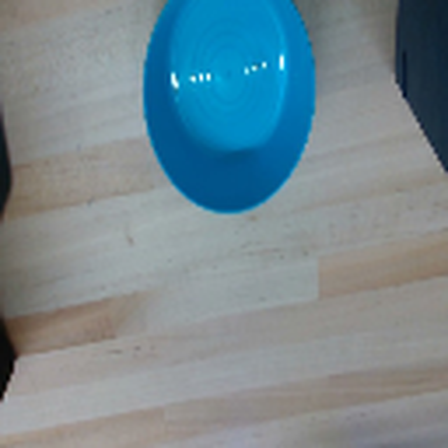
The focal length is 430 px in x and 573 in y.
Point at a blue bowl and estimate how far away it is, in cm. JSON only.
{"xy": [232, 85], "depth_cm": 34.1}
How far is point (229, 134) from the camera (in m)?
0.352
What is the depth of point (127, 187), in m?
0.368
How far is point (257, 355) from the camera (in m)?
0.426
